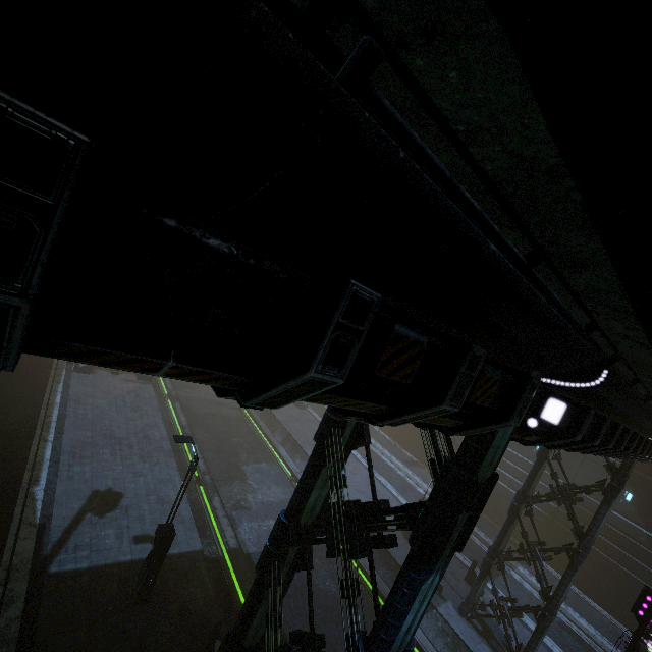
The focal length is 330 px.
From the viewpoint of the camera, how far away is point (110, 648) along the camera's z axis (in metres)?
8.94

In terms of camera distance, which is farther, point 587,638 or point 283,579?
point 587,638

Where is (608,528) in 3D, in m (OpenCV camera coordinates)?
(19.19, 13.72, 22.12)

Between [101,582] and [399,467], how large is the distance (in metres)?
24.3

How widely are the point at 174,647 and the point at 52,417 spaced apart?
12888 millimetres

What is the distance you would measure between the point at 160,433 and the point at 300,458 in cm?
1016

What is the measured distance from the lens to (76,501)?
1275 cm

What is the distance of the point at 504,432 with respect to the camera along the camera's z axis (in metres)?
4.63

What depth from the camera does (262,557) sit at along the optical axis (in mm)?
6660

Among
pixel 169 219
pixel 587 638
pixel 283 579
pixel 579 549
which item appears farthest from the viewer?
pixel 587 638

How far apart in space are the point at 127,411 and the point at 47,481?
718cm

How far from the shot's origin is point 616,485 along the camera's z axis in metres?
12.9

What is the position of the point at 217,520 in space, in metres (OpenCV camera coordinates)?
(-5.10, 9.13, 15.33)

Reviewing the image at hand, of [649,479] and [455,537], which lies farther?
[649,479]

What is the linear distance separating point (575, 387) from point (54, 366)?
89.6ft

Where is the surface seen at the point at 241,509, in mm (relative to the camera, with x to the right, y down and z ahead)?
(-4564, 9986, 17703)

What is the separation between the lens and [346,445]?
268 inches

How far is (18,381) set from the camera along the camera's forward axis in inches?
723

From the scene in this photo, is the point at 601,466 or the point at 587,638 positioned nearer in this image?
the point at 587,638

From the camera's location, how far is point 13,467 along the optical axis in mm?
13031

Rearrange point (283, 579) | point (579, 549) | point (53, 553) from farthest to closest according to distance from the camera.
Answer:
point (579, 549), point (53, 553), point (283, 579)

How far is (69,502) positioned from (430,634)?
16373mm

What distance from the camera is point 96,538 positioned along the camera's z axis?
38.3 ft
